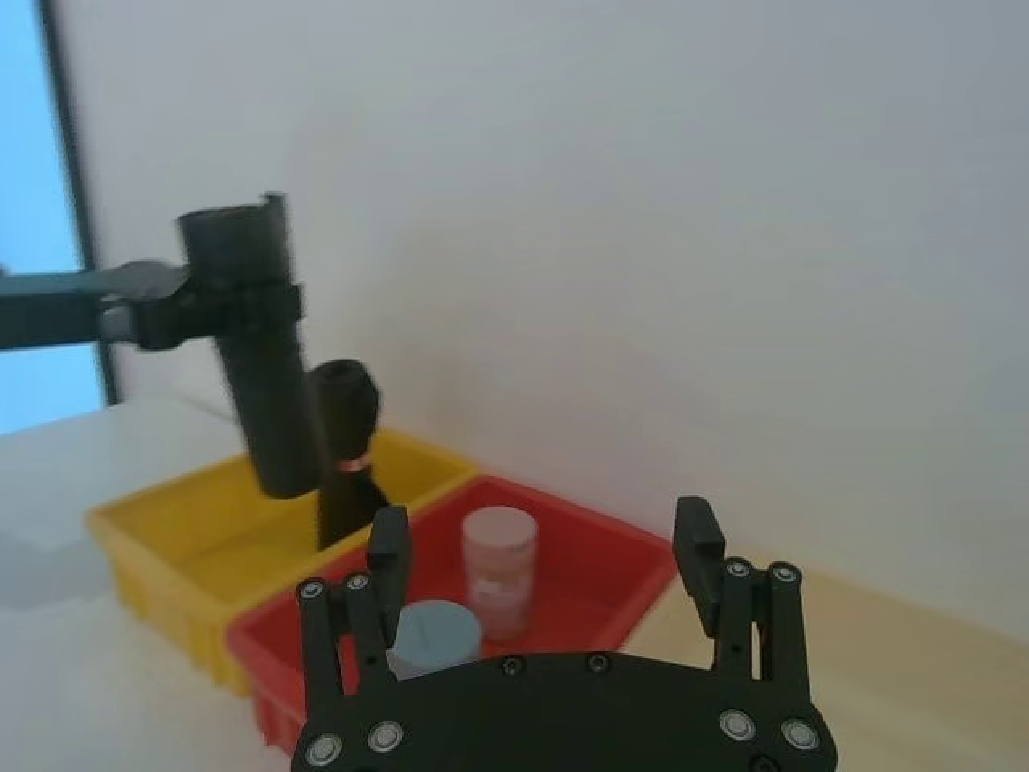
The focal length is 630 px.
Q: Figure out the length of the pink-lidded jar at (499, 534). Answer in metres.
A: about 0.089 m
